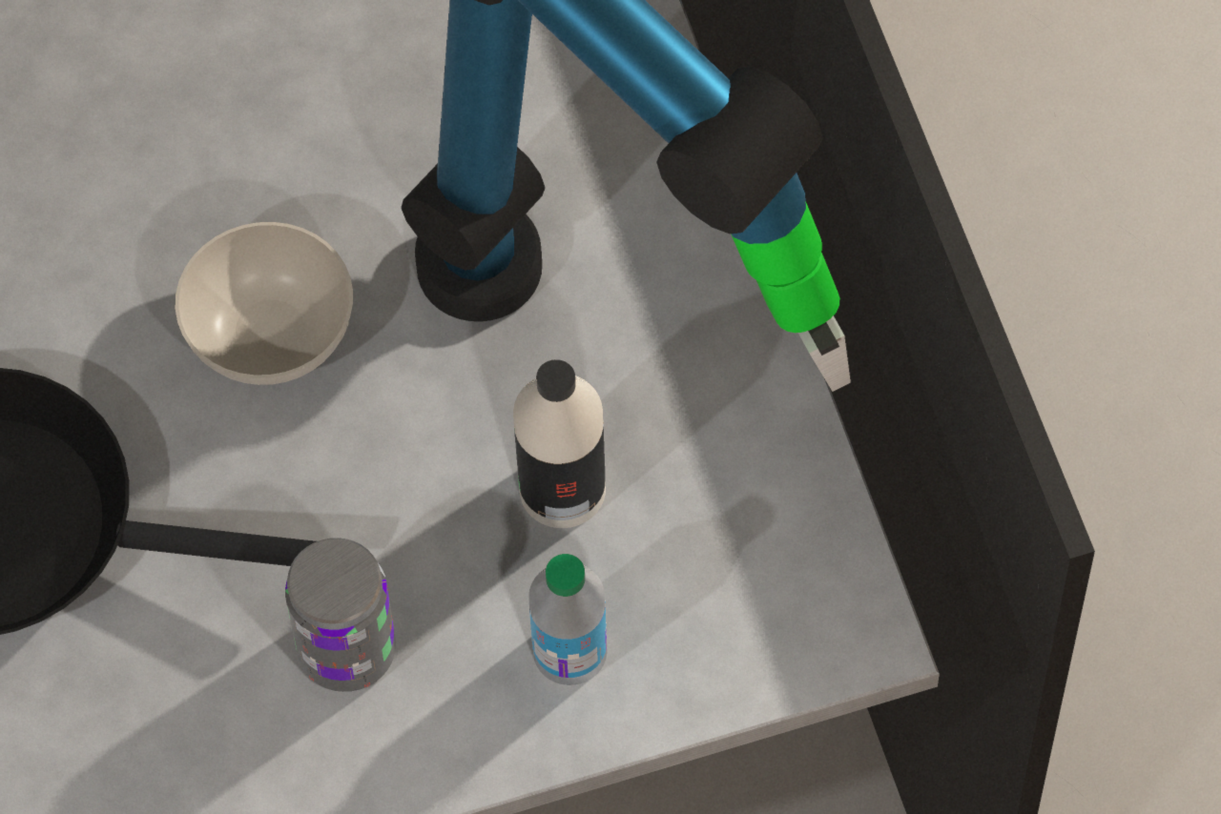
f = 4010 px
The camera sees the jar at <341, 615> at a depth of 3.05m.
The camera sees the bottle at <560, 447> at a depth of 3.11m.
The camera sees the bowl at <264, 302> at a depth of 3.32m.
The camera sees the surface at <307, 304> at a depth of 3.32m.
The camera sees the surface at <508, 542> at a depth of 3.23m.
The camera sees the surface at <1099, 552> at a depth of 4.18m.
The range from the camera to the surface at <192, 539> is 3.17m.
